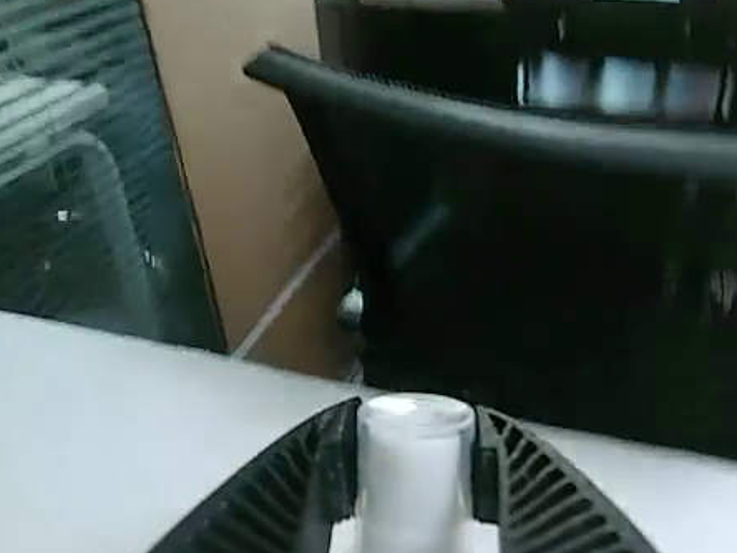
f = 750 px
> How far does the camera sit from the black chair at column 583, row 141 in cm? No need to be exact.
Estimated at 47 cm.
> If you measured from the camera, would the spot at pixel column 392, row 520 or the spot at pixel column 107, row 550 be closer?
Looks like the spot at pixel column 392, row 520.
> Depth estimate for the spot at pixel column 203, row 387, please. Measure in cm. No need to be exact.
Around 55 cm.
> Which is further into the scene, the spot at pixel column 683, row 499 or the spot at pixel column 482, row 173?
The spot at pixel column 482, row 173 sits farther back.
